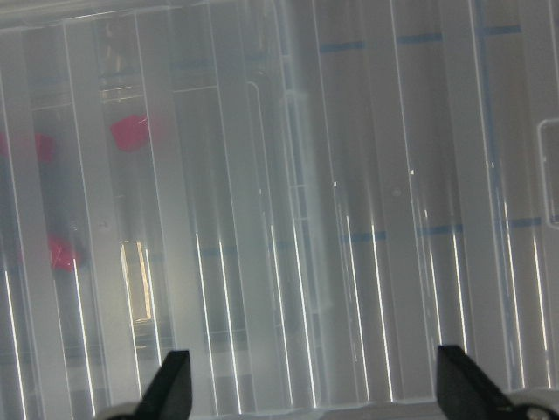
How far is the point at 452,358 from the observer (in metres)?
0.133

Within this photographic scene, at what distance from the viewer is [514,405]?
0.361 ft
